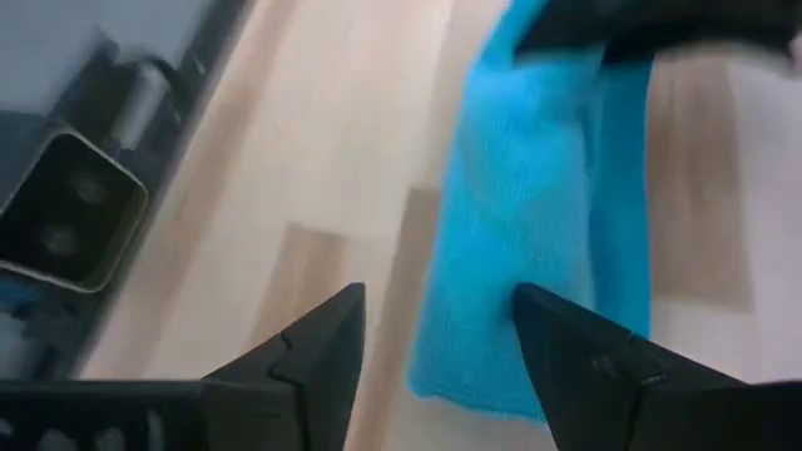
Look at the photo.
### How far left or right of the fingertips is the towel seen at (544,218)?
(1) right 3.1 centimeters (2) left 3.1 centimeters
1

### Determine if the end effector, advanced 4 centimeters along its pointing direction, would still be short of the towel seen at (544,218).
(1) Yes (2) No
2

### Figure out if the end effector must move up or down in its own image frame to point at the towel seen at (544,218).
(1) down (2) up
2

